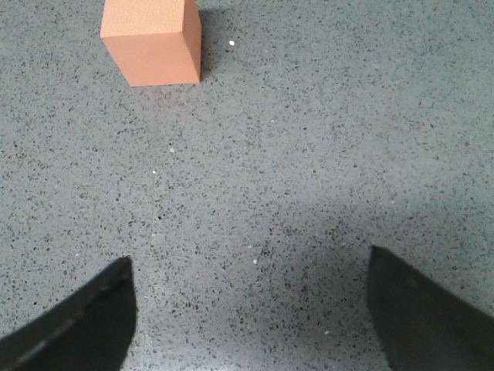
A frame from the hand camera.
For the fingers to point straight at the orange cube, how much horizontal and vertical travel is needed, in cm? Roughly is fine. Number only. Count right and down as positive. -7, -7
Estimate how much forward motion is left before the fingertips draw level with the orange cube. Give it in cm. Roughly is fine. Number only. 19
